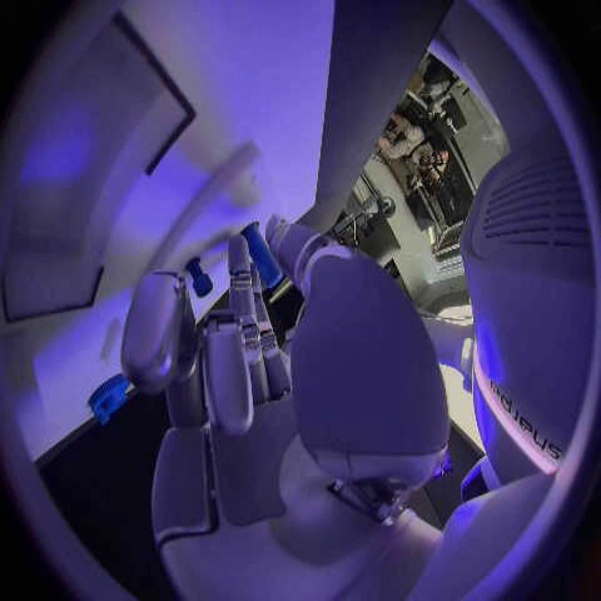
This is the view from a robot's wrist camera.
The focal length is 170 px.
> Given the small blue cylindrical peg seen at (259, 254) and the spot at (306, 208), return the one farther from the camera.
The spot at (306, 208), it's more distant.
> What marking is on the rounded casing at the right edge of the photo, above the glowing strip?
It has dark lettering printed on it.
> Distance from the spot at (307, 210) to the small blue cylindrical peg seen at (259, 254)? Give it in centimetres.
That's roughly 13.4 centimetres.
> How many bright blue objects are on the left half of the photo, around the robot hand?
Three
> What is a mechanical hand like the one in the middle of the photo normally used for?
It is used for gripping and handling objects.
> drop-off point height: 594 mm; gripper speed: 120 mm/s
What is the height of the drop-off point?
594 mm
